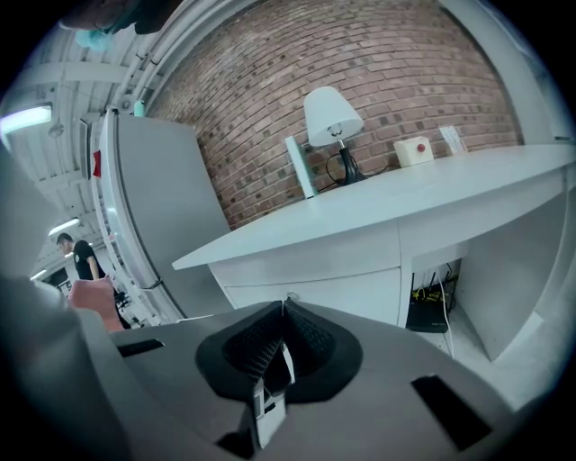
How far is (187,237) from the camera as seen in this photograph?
1.792ft

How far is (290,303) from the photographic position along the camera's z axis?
9.9 centimetres

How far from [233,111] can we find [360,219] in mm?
946

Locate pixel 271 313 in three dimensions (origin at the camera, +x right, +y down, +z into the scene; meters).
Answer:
(-0.010, 0.058, 0.090)

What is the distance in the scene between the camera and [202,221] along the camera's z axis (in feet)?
2.09

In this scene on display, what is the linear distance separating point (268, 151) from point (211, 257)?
672mm

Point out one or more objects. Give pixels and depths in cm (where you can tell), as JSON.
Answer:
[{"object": "black box", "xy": [431, 307]}, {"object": "grey fridge", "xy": [154, 208]}, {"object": "lamp", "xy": [332, 118], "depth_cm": 32.6}, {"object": "brick wall", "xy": [378, 82]}]

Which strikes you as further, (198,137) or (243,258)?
(198,137)

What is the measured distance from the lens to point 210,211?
2.288 ft

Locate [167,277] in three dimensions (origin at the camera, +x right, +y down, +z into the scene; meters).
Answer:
(-0.459, 0.171, 0.420)

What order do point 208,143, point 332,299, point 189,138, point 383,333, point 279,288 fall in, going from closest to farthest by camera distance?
point 383,333 → point 332,299 → point 279,288 → point 189,138 → point 208,143

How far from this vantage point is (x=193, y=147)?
2.120ft

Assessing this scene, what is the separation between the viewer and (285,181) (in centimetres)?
66.4

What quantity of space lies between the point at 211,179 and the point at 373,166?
0.93 m

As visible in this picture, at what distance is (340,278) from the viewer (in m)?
0.15

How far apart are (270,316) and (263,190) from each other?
707mm

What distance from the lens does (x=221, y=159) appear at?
736 millimetres

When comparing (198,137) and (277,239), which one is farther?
(198,137)
